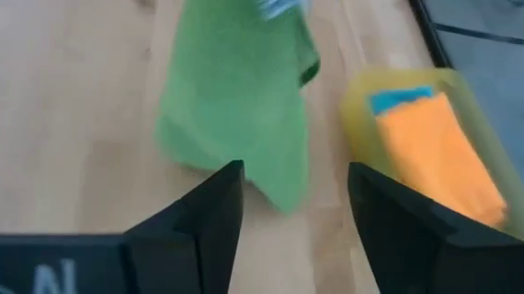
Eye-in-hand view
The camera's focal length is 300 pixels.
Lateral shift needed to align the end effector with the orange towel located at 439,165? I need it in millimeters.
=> Right by 182 millimeters
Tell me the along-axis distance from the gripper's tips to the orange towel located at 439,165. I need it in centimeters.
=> 20.5 centimeters
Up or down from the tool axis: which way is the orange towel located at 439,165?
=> Down
